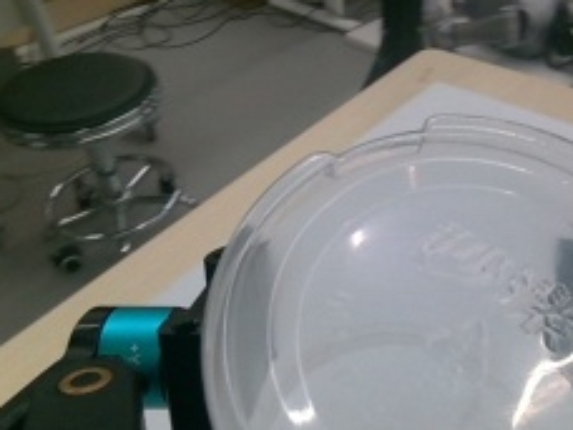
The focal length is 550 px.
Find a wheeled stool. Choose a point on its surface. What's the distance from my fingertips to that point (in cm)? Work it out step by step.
Where the fingertips would meet: at (411, 309), depth ≈ 11.4 cm
Wheeled stool: at (76, 101), depth ≈ 104.3 cm
Ahead = object depth − fingertip depth = 104.3 − 11.4 = 92.9 cm
Right of the fingertips ≈ -56.4 cm
Down from the fingertips ≈ -33.8 cm
Distance = √(ahead² + right² + down²) = √(92.9² + (-56.4)² + (-33.8)²) = 113.8 cm
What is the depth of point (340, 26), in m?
2.270
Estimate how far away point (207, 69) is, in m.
2.077
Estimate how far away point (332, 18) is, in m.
2.296
